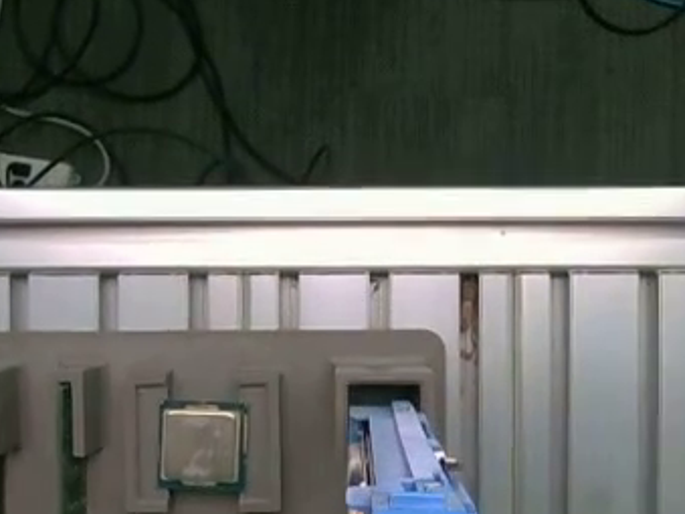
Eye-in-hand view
Measure the straight-line distance from the memory stick at [73, 498] to the tray at [41, 377].
Answer: It comes to 5.4 cm.
Let's figure out how wide the processor chip is.
Answer: 3.7 cm, roughly.
From where this photo was taken, how far away is the memory stick?
Answer: Estimated at 33.2 cm.
